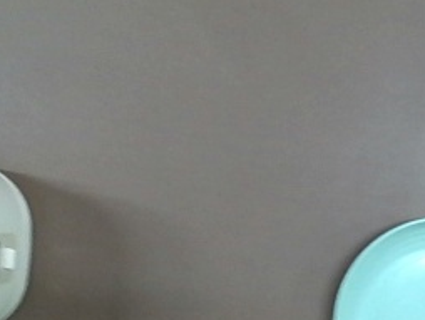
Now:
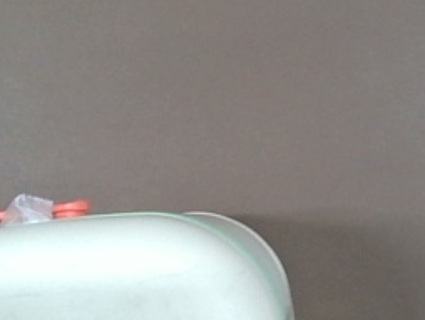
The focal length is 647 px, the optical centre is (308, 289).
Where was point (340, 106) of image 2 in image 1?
[98, 116]
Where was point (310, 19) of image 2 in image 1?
[90, 53]
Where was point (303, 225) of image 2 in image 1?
[58, 189]
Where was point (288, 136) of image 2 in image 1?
[59, 127]
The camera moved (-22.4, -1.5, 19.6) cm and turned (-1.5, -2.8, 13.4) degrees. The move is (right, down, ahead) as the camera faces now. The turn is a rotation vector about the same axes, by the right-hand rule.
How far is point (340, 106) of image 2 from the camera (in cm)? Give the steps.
Match in image 1: (98, 116)
Lens distortion: small
With the camera's turn undone = (98, 116) rotated by (1.5, 2.8, -13.4) degrees = (95, 150)
Shift in x = 95 - 340 = -245 px
Pixels from centre = 95 - 308 = -213 px
Depth = (focal length * move right - pixels from centre * move ahead) / shift = (647 * (-22.4) - (-213) * 19.6) / (-245) = (-14492.8 - (-4174.8)) / (-245) = -10318 / (-245) = 42.1 cm
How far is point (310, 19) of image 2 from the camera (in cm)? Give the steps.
Match in image 1: (90, 53)
Lens distortion: small
With the camera's turn undone = (90, 53) rotated by (1.5, 2.8, -13.4) degrees = (73, 91)
Shift in x = 73 - 310 = -237 px
Pixels from centre = 73 - 308 = -235 px
Depth = (focal length * move right - pixels from centre * move ahead) / shift = (647 * (-22.4) - (-235) * 19.6) / (-237) = (-14492.8 - (-4606)) / (-237) = -9886.8 / (-237) = 41.7 cm
